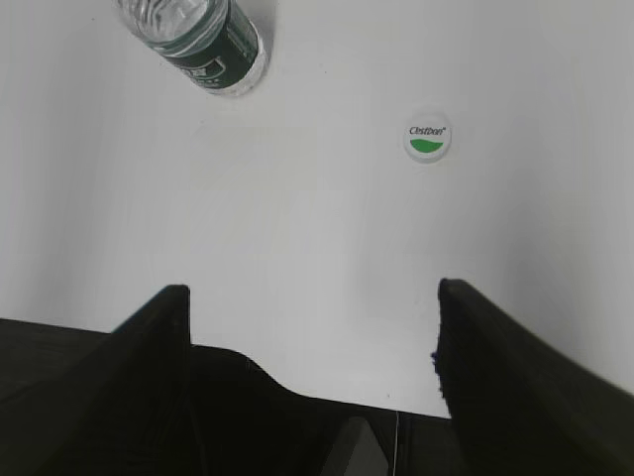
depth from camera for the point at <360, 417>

97.1 centimeters.

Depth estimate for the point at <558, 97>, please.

32.4 centimeters.

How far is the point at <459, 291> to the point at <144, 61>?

36.1 centimeters.

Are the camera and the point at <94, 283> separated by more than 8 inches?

Yes.

